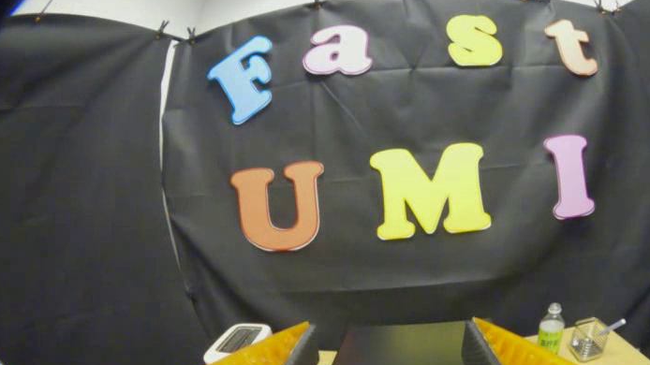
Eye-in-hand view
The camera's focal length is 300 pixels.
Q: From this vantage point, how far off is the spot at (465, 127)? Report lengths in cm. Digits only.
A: 83.7
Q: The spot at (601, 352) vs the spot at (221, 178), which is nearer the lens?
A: spot at (601, 352)
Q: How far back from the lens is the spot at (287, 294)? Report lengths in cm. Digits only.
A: 88.8
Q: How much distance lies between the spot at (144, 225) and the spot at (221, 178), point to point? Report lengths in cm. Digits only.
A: 35.3
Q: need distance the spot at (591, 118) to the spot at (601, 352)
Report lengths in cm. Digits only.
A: 82.7
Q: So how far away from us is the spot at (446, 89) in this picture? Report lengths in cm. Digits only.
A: 85.7
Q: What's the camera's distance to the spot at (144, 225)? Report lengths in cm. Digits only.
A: 92.5
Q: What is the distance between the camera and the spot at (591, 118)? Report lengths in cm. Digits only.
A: 66.8
